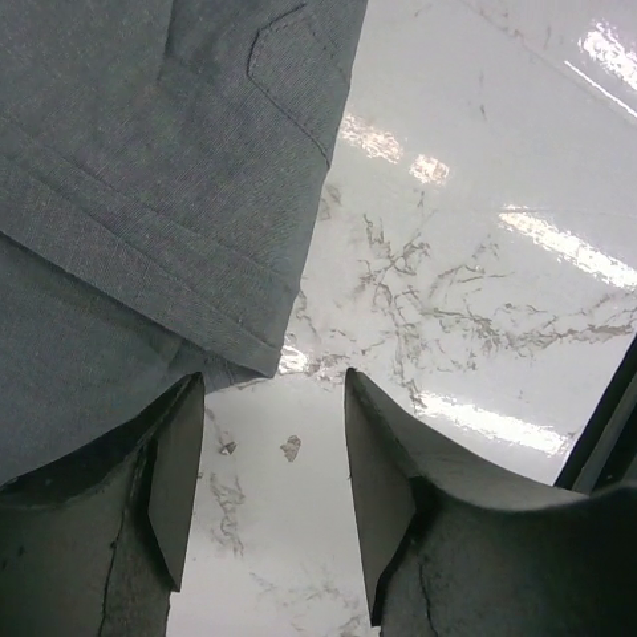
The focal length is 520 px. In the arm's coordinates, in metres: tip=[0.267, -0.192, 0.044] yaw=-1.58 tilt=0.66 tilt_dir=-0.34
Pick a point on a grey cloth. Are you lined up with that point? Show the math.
Grey cloth: at (80, 226)
Where the gripper would land if it went straight down: (253, 355)
Error right in the image ≈ -0.050 m
Error up in the image ≈ 0.045 m
Image right, in the arm's axes = (cos(yaw), sin(yaw)) = (cos(-1.58), sin(-1.58)) = (-0.009, -1.000)
Image up, in the arm's axes = (-sin(yaw), cos(yaw)) = (1.000, -0.009)
Move = error right * image right + error up * image up = -0.050 * (-0.009, -1.000) + 0.045 * (1.000, -0.009) = (0.045, 0.050) m
Target = tip + move = (0.267, -0.192) + (0.045, 0.050) = (0.312, -0.142) m
Distance to move = sqrt(0.045^2 + 0.050^2) = 0.067 m
Lined up (within 0.02 m)? 0.067 >= 0.02, so no
